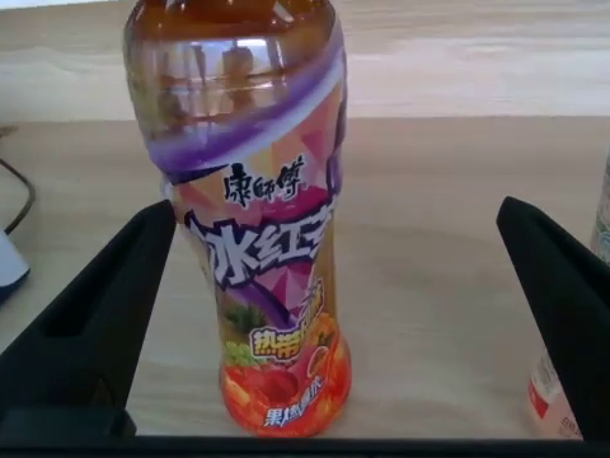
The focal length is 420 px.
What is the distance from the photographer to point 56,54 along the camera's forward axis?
48.4cm

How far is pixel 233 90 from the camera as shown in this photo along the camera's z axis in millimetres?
96

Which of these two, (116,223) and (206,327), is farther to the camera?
(116,223)

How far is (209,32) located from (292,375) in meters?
0.122

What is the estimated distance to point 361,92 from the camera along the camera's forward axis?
44.4cm

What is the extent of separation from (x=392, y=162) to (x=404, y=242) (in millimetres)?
115

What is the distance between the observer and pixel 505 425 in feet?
0.568

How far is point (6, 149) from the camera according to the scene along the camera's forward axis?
478 mm

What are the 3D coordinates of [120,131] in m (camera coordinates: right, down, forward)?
(-0.218, -0.114, 0.486)

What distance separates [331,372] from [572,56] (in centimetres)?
38.9

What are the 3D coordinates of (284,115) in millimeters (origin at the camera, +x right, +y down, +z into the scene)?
(-5, -28, 100)

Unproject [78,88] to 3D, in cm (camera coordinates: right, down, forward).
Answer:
(-28.0, -17.3, 50.8)

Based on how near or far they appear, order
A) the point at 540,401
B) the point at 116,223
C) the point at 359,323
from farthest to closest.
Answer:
the point at 116,223 → the point at 359,323 → the point at 540,401

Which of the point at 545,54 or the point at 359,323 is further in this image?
the point at 545,54

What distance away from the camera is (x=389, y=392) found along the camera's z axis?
191 millimetres

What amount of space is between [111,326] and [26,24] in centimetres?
53.9

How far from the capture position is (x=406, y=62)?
41.5 centimetres

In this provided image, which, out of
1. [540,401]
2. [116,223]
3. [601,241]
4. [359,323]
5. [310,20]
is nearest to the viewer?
[310,20]

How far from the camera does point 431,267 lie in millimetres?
256

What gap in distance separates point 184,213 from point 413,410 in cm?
13.6

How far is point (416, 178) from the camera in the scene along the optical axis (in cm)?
34.4

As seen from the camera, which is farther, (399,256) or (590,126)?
(590,126)

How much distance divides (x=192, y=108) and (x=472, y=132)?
1.206 feet
